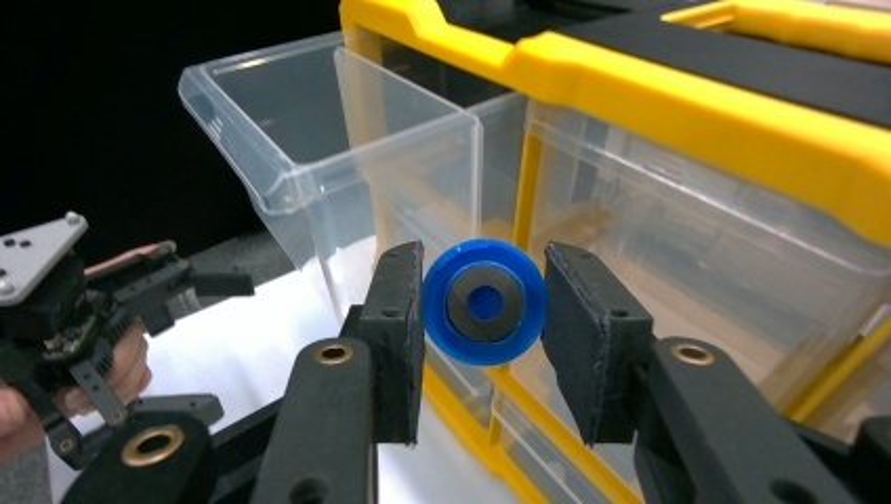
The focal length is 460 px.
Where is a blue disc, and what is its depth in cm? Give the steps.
Pixel: (484, 278)
Edges: (484, 240), (484, 364)
Size in the image = 364 − 240 = 124 px
Real size ≈ 2.5 cm
Depth = focal length × real size / size in the image = 460 × 2.5 / 124 = 9.3 cm
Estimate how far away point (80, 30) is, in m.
0.975
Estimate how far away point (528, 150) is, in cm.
18.4
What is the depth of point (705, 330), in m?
0.158
